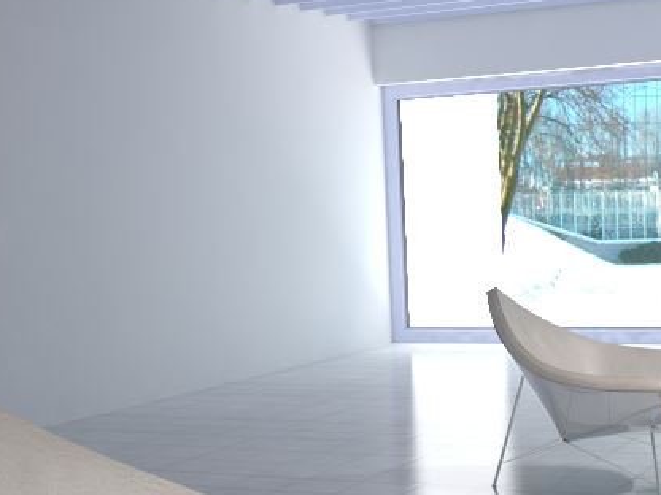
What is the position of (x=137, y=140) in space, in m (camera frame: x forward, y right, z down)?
(8.15, -1.11, -0.61)

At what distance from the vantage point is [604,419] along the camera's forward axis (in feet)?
15.8

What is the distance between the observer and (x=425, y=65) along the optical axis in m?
10.6

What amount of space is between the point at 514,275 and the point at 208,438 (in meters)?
5.92

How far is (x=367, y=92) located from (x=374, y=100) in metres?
0.12

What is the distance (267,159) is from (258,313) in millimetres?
1032

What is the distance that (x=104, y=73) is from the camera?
7.90 m

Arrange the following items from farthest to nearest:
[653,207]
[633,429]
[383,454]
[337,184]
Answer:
[653,207] > [337,184] > [383,454] > [633,429]

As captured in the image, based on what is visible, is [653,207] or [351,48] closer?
[351,48]

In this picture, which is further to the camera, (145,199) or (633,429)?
(145,199)

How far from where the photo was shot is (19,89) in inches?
287

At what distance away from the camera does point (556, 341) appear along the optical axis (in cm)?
540

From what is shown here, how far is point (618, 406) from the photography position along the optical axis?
4725 millimetres

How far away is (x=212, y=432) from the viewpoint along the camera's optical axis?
6.95m

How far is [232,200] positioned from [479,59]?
245 centimetres

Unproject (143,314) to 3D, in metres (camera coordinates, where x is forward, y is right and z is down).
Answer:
(8.16, -1.07, 0.39)

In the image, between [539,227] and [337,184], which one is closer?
[337,184]

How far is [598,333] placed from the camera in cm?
1018

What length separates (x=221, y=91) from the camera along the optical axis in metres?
8.94

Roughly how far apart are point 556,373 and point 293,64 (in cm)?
535

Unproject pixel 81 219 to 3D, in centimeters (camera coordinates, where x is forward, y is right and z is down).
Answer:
(769, -134, -15)

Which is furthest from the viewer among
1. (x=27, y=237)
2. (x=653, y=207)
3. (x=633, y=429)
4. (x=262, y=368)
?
(x=653, y=207)

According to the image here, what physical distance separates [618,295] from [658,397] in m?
7.26
